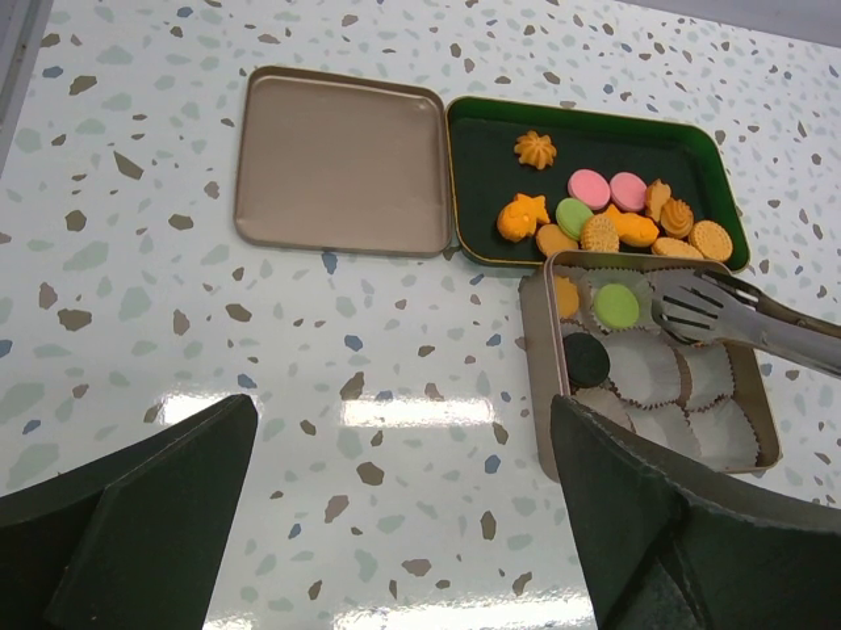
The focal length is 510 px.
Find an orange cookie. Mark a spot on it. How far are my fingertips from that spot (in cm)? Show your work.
Where the fingertips would meet: pixel (400, 403), depth ≈ 14.8 cm
Orange cookie: pixel (707, 235), depth ≈ 52.2 cm
Ahead = object depth - fingertip depth = 52.2 - 14.8 = 37.4 cm
Right of the fingertips ≈ 29.4 cm
Down from the fingertips ≈ -11.0 cm
Distance = sqrt(ahead^2 + right^2 + down^2) = sqrt(37.4^2 + 29.4^2 + (-11.0)^2) = 48.8 cm
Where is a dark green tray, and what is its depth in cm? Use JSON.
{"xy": [676, 154], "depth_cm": 57.4}
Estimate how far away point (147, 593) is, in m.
0.090
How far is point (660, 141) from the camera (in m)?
0.573
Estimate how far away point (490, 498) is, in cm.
39.5
